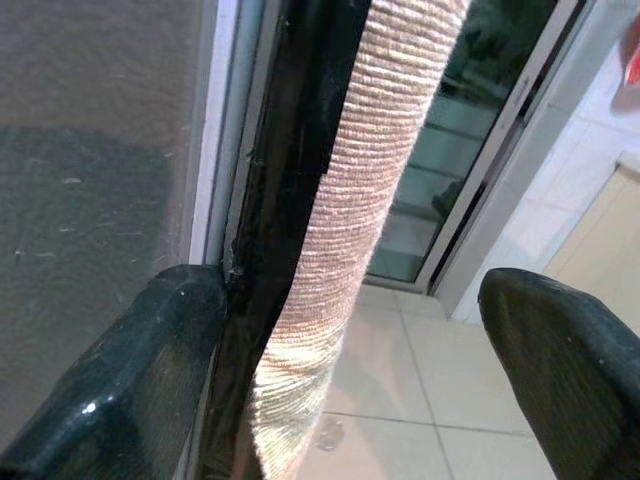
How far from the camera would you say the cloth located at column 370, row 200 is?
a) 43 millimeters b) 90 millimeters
b
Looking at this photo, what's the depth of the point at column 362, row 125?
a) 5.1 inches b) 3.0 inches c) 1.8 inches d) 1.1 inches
b
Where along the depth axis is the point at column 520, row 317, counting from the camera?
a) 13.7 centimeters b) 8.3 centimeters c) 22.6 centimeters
b
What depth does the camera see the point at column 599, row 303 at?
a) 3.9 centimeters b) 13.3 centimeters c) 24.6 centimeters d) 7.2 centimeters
d
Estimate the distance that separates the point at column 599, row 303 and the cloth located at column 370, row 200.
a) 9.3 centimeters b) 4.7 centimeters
b
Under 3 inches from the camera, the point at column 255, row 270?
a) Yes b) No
b
